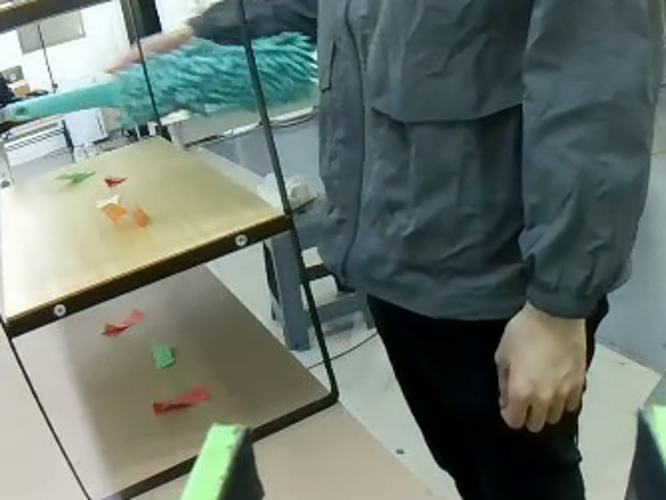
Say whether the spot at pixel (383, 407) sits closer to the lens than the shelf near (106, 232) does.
No.

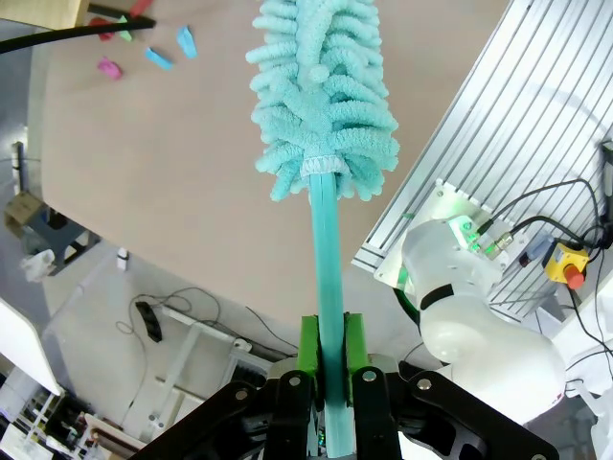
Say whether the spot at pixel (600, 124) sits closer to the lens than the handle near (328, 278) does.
No.

